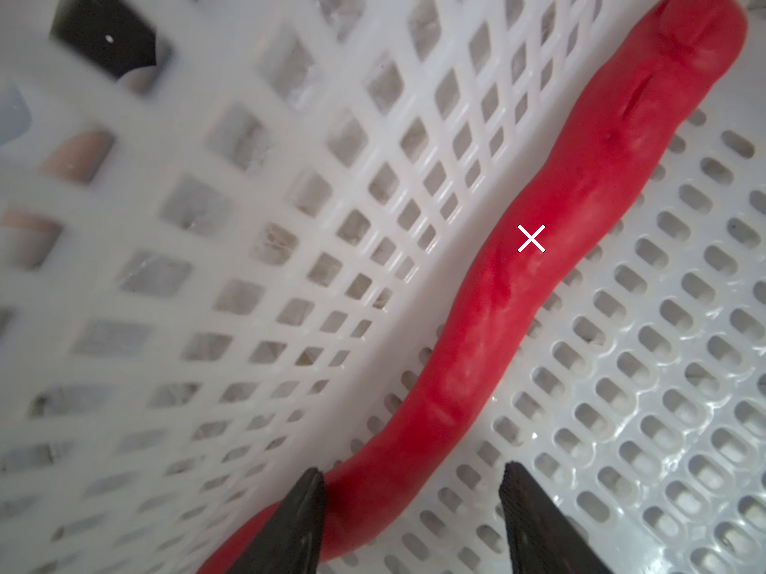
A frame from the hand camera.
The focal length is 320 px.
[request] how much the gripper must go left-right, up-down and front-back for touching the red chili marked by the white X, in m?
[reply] 0.031 to the right, 0.064 up and 0.019 forward
